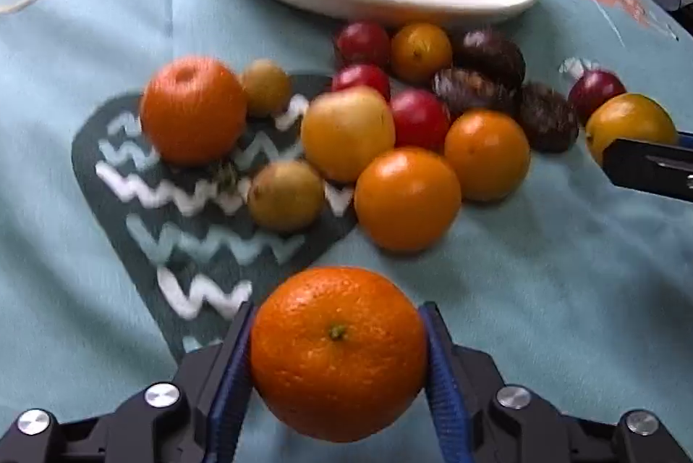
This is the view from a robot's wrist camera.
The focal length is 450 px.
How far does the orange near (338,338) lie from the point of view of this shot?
Approx. 9 cm.
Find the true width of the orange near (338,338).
Approx. 4 cm.
